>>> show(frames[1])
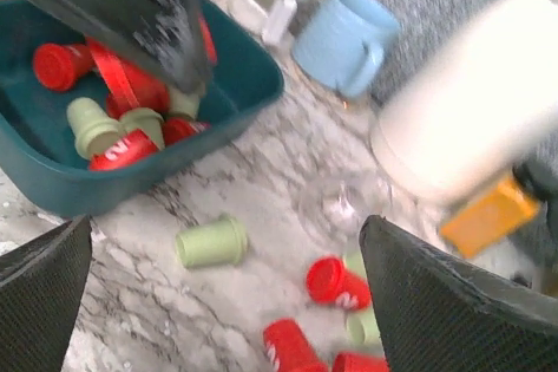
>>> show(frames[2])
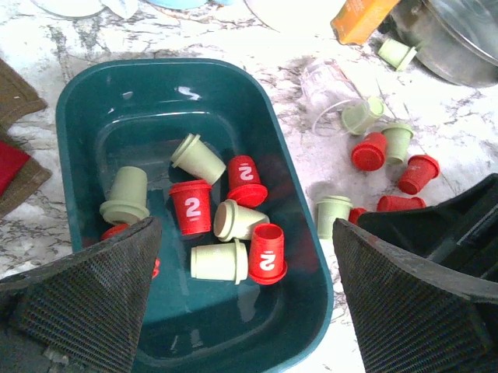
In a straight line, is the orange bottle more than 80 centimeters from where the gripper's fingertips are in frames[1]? no
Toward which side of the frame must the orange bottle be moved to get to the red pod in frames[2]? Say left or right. left
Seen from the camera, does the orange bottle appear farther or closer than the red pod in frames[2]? farther
